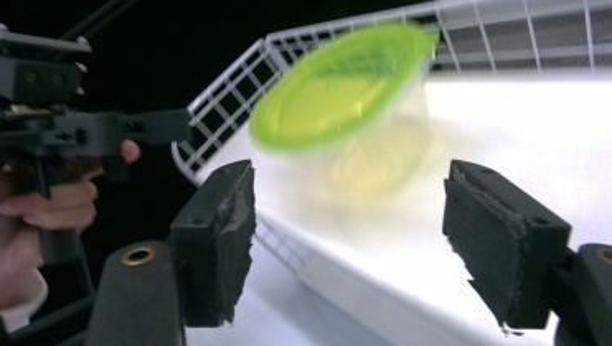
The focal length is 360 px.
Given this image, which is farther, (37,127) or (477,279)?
(37,127)

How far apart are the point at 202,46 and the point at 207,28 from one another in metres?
0.046

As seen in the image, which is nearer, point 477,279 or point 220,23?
point 477,279

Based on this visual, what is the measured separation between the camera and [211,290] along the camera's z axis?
2.88 inches

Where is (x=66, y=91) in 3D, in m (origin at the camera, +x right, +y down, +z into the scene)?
(-0.176, -0.060, 0.268)

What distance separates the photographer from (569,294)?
64 millimetres

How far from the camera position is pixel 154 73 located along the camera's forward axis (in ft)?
2.892

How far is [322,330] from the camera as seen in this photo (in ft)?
1.293

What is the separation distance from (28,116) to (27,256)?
113mm

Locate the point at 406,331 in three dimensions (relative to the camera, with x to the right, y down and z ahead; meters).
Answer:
(0.093, 0.147, 0.328)

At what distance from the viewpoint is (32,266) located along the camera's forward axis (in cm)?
28.7

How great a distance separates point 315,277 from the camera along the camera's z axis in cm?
42.9

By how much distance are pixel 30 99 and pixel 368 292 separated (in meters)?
0.334

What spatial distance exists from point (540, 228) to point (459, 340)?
282 millimetres

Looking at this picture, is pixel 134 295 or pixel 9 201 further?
pixel 9 201

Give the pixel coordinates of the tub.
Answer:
(342, 84)

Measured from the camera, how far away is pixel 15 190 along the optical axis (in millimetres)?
258

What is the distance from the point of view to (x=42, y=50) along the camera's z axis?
25.3 cm
